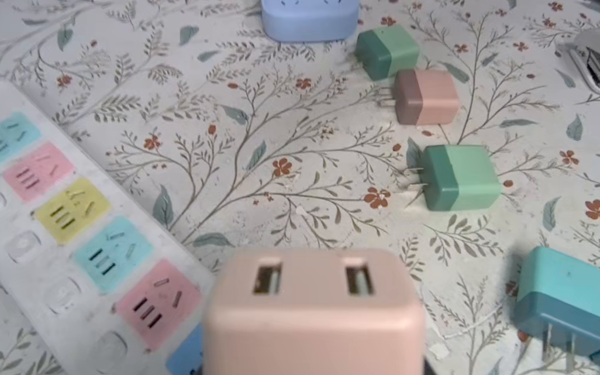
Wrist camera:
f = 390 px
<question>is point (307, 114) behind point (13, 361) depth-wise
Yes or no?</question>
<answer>Yes</answer>
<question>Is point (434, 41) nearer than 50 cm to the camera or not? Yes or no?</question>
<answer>Yes</answer>
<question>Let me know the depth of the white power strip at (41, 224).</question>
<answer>Approx. 24.6 cm</answer>
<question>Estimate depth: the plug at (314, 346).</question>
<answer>Approx. 6.9 cm</answer>
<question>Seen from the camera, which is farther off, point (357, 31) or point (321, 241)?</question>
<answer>Point (357, 31)</answer>
